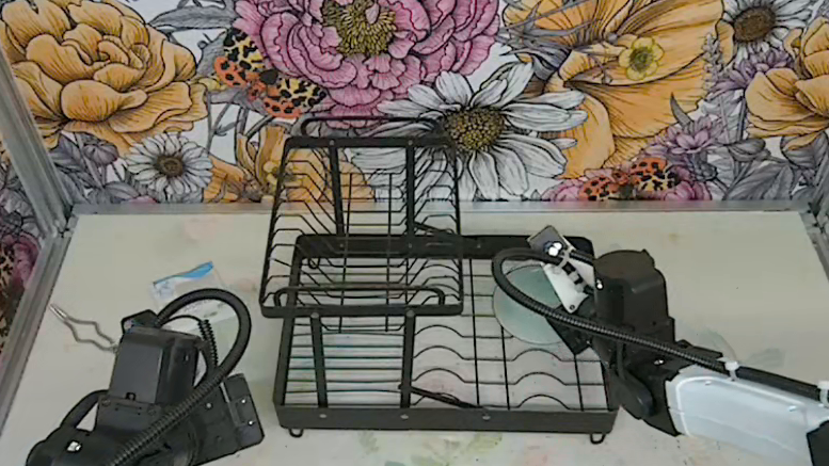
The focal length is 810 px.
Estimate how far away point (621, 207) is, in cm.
128.7
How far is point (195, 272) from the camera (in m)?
1.155
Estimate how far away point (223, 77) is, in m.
1.101
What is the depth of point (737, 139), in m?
1.194
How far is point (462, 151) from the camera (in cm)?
121.2
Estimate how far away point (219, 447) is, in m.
0.728
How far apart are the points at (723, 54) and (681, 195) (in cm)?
26.1
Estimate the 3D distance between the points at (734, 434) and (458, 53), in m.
0.638
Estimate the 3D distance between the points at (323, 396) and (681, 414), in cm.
40.6
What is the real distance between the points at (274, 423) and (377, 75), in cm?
48.4
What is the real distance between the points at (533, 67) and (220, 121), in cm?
44.7
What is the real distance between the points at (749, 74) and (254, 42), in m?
0.668
